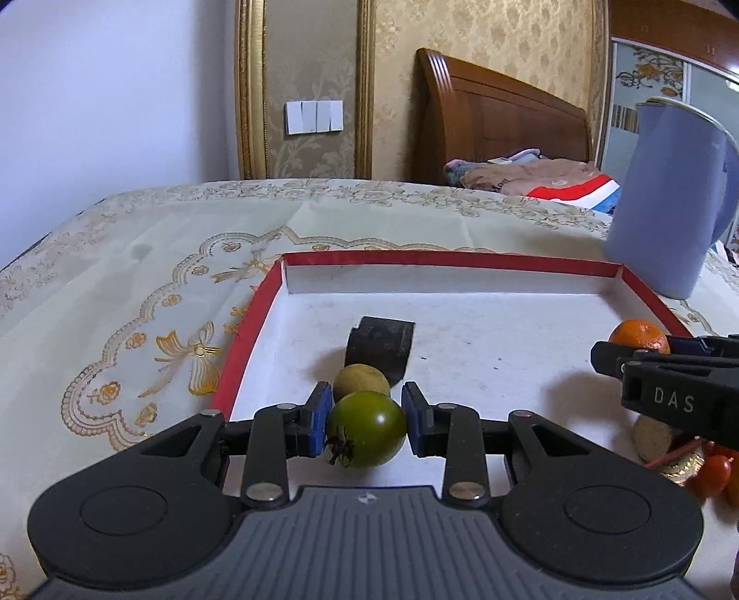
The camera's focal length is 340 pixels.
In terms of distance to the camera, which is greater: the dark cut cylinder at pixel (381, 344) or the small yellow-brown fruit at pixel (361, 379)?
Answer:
The dark cut cylinder.
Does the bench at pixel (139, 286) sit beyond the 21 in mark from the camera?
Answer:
No.
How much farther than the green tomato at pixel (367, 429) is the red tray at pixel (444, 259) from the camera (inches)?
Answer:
Approximately 5.6 in.
